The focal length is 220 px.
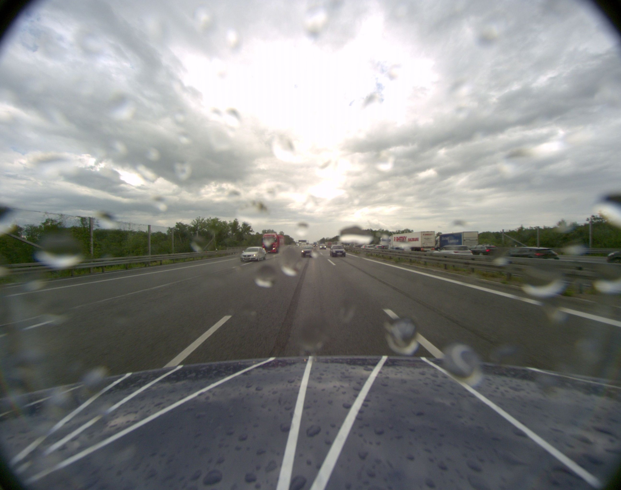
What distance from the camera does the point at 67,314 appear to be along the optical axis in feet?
18.0

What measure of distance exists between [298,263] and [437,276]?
37.5ft

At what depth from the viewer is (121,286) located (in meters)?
9.82

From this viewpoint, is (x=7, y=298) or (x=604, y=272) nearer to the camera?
(x=604, y=272)

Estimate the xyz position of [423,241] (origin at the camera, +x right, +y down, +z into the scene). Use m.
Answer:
(20.02, -1.09, 38.91)

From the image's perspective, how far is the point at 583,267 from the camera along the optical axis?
213 inches

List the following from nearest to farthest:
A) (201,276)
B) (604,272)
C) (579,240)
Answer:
(604,272)
(201,276)
(579,240)

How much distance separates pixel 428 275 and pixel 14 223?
22.8 m

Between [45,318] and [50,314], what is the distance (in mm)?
471

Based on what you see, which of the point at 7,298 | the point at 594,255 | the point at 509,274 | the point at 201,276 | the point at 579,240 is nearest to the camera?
the point at 509,274

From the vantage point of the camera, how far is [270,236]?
41648 millimetres

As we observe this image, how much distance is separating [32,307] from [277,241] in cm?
3537

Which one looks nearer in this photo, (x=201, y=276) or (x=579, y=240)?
(x=201, y=276)

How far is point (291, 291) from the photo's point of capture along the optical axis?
780 cm

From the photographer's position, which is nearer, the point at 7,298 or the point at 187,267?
the point at 7,298

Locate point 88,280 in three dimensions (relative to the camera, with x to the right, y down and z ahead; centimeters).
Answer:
(-1229, 181, 1201)

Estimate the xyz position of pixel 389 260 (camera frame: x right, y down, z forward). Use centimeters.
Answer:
(660, 109, 1854)

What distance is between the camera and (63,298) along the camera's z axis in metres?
7.55

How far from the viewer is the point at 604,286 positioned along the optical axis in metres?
4.96

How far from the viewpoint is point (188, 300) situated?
692 cm

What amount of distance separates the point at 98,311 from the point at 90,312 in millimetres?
148

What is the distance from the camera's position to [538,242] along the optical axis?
114 ft

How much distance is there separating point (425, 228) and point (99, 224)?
43.1 m
